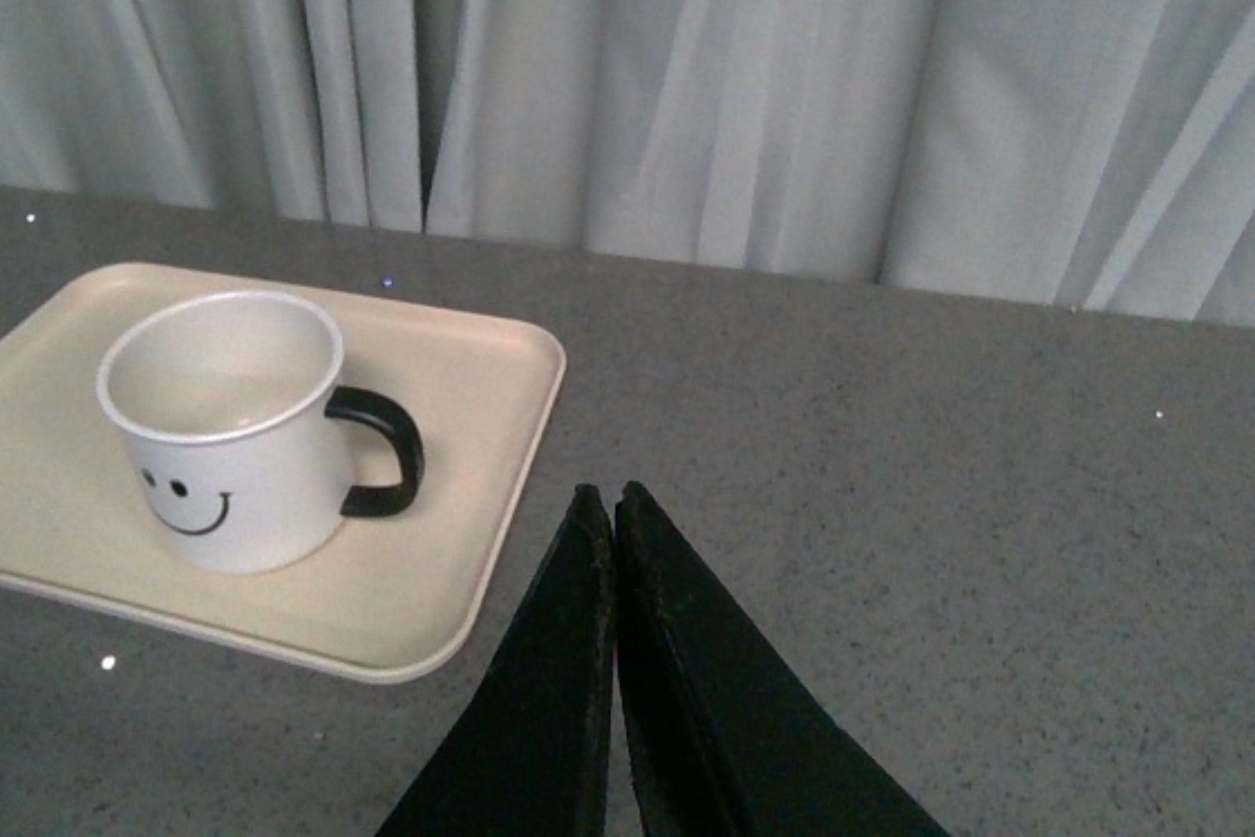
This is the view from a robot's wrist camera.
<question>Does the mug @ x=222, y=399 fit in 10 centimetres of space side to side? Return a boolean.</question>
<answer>True</answer>
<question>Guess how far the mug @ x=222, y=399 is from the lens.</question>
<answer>39.8 centimetres</answer>
